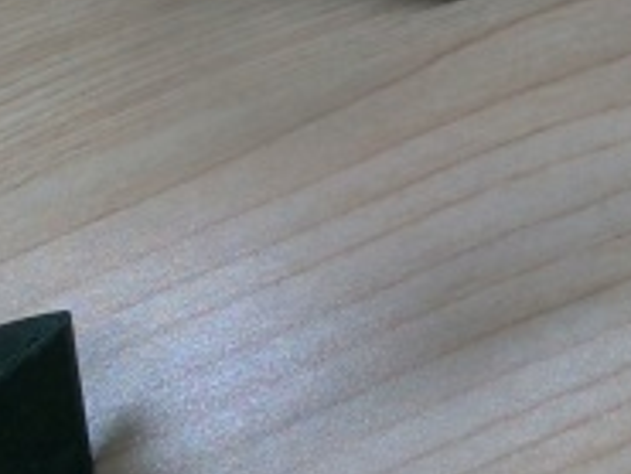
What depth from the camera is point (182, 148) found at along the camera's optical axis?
0.519ft

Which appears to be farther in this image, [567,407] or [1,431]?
[567,407]

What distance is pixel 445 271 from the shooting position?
0.463 ft

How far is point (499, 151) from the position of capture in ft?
0.506

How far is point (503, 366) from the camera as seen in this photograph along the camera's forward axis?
0.130 meters

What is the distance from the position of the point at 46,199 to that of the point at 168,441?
2.25 inches

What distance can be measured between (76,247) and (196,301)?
27 millimetres

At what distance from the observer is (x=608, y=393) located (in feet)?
0.414

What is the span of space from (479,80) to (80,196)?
88 mm

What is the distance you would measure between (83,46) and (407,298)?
0.315 feet

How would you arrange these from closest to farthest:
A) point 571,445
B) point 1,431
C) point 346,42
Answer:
point 1,431 < point 571,445 < point 346,42

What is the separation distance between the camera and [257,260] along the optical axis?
0.143 metres

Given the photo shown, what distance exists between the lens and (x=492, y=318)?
0.135 meters

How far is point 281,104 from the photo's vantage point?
0.535 ft

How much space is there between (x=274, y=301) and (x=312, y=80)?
55mm

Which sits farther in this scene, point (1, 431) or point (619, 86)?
point (619, 86)

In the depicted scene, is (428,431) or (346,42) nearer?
(428,431)

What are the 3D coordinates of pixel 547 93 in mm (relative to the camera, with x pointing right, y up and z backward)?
(50, 31, -160)

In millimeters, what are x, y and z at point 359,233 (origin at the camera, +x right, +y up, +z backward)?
(9, 0, -145)

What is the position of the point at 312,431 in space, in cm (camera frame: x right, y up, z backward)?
(-0.1, -3.4, -12.6)

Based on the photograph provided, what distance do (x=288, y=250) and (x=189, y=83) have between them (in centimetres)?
4.9

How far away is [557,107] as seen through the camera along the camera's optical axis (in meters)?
0.158

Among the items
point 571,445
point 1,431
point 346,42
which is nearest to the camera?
point 1,431
